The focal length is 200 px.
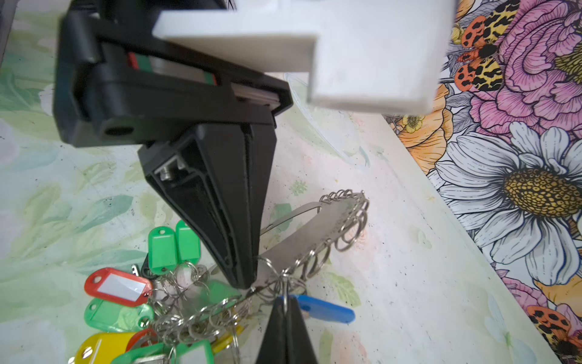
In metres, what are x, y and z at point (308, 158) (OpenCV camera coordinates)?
(0.041, -0.054, 0.357)

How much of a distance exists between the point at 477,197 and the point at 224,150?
0.611 metres

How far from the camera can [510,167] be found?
1.393 feet

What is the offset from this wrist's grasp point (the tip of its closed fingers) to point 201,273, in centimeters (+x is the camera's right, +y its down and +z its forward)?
(-8.1, 2.3, 10.6)

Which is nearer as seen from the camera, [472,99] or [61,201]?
[61,201]

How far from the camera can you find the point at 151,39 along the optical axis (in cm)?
6.8

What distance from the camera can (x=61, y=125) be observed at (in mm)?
81

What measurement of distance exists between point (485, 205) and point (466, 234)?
0.077 meters

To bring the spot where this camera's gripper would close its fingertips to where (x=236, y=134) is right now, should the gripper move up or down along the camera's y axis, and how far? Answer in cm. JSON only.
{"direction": "up", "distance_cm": 7.4}

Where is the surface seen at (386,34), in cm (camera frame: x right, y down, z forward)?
(2.1, -3.0, 4.2)

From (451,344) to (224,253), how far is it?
361 mm

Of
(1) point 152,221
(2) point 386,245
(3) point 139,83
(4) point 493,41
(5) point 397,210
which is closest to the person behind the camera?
(3) point 139,83

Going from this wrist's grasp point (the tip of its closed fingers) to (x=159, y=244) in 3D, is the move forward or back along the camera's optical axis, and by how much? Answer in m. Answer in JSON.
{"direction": "forward", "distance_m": 0.093}

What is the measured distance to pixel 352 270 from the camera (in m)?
0.278

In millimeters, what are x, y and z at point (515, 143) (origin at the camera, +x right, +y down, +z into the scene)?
(469, -93, 415)

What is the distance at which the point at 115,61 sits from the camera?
0.197 ft

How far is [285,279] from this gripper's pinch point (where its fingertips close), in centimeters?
1.4

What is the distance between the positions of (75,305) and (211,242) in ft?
0.451

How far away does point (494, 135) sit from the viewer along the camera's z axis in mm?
439

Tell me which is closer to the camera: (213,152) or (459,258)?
(213,152)

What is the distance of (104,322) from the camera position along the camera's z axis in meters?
0.152

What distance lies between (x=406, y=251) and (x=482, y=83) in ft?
1.323

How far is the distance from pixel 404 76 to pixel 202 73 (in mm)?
73

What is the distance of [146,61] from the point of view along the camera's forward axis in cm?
6.7

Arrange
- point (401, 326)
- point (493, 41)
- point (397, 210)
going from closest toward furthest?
point (401, 326)
point (397, 210)
point (493, 41)

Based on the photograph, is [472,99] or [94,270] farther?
[472,99]

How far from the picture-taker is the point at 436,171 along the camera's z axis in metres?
0.536
